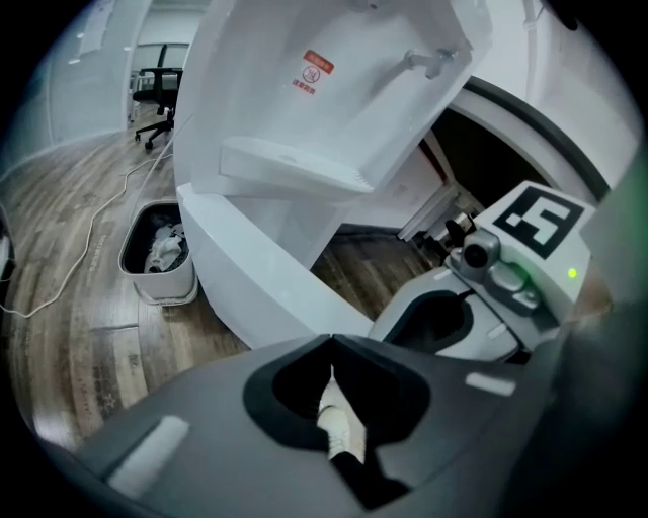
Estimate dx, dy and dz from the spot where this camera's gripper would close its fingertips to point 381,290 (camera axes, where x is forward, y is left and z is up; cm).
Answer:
(68.7, -29.0, -12.2)

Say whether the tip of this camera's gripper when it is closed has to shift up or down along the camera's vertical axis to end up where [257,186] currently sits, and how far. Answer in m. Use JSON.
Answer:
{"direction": "up", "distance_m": 0.136}

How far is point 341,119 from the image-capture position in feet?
0.52

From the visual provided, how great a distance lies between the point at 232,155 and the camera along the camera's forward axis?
115 millimetres

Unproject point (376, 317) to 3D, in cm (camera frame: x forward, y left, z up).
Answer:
(67.3, -23.3, -27.5)

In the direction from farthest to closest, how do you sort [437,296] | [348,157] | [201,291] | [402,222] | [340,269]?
[402,222] > [340,269] > [201,291] > [348,157] > [437,296]

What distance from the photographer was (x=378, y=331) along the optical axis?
104 millimetres

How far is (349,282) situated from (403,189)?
0.67m

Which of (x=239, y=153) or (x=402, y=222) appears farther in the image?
(x=402, y=222)

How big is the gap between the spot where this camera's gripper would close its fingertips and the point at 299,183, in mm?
151

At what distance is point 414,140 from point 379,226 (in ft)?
3.06

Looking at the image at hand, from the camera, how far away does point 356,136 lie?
0.614 ft

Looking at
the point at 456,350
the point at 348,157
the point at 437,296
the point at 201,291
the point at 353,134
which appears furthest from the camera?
the point at 201,291

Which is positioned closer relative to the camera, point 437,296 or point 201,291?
point 437,296

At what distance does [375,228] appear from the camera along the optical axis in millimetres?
1080

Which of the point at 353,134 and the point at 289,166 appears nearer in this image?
the point at 289,166

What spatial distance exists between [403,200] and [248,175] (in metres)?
1.05

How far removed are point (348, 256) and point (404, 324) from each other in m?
0.75

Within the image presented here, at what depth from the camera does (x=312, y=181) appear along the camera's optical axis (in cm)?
15.7

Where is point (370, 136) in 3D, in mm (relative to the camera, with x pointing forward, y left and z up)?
(194, -67, 190)

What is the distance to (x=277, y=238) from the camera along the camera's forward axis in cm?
54.9

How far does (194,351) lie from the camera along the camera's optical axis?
0.984 ft

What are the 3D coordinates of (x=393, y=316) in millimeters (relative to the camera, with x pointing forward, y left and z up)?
(108, -51, -44)

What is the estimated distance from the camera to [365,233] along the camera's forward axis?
3.500ft

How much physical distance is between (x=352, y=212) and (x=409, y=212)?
62.4 cm

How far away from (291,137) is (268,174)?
0.07 metres

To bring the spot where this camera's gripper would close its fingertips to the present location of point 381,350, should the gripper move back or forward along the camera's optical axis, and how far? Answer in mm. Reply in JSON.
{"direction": "back", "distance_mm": 36}
